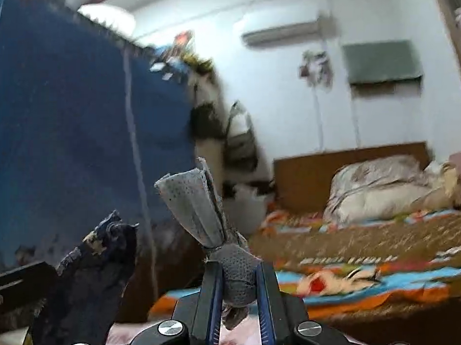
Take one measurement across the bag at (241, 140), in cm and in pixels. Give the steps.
Physical size ≈ 64.3 cm
Edges: (241, 103), (241, 170)
Size in pixels = 170 − 103 = 67 px
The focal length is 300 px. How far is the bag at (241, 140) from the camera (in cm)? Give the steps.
Distance from the camera = focal length × physical size / size in pixels = 300 × 64.3 / 67 = 287.9 cm
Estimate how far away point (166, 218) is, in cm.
159.7
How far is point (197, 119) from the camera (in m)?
2.10
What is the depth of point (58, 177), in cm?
94.5
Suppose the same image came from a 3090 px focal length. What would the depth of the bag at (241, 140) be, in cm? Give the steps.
Distance from the camera = focal length × physical size / size in pixels = 3090 × 64.3 / 67 = 2965.5 cm
